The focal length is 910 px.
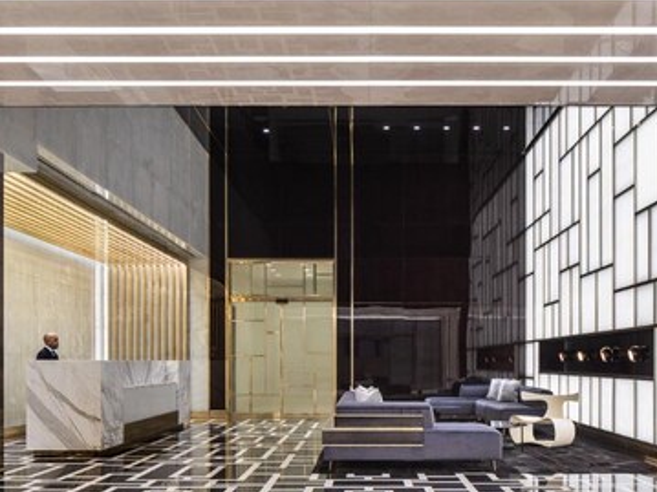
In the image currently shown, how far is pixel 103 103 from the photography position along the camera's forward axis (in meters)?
6.84

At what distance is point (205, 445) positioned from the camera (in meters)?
11.9

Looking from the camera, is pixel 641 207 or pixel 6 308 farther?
pixel 6 308

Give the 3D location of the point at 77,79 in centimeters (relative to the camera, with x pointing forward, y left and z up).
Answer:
(621, 168, 111)

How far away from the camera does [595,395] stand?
11.7 m

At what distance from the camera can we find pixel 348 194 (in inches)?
626

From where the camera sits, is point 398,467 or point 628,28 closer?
point 628,28

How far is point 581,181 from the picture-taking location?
1240 cm

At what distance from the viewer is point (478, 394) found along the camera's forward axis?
47.5 ft

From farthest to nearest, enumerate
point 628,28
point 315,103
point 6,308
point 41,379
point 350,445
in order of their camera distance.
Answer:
point 6,308 → point 41,379 → point 350,445 → point 315,103 → point 628,28

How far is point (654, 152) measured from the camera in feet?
32.5

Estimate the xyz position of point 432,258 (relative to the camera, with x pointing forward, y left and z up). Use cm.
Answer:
(1545, -177, -22)

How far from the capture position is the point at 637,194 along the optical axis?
1044 centimetres

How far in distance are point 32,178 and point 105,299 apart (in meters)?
7.33

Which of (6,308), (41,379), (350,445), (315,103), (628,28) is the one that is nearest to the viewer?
(628,28)

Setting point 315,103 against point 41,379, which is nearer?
point 315,103

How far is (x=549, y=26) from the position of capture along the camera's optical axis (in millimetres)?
5135

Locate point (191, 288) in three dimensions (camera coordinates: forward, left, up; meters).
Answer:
(16.36, 2.43, -0.75)

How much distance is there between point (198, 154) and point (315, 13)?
1121 centimetres

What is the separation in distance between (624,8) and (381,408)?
5.38 meters

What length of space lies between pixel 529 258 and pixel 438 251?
1.74 m

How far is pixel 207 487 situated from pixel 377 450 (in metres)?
1.78

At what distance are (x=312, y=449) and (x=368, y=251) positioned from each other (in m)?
5.07
